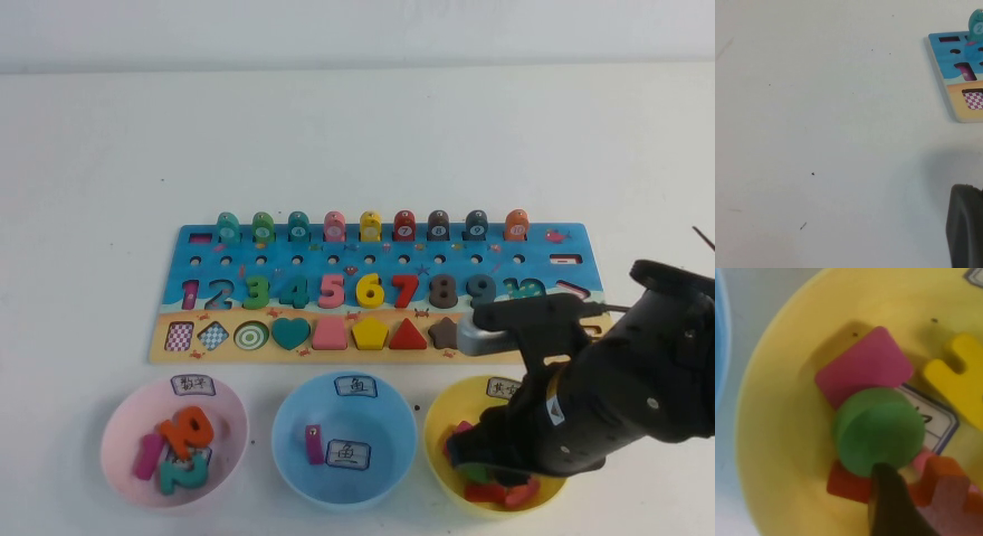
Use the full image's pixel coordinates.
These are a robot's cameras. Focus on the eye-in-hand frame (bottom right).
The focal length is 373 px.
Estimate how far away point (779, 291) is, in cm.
15.6
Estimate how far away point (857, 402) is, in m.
0.137
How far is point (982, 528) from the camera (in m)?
0.118
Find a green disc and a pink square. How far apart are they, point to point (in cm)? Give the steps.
Green disc: at (880, 429), depth ≈ 13.5 cm
Pink square: at (868, 363), depth ≈ 14.2 cm
Difference in the image plane ≈ 2.5 cm
Depth difference = 14.2 − 13.5 = 0.7 cm
Straight-line distance = √(difference in the image plane² + depth difference²) = √(2.5² + 0.7²) = 2.6 cm
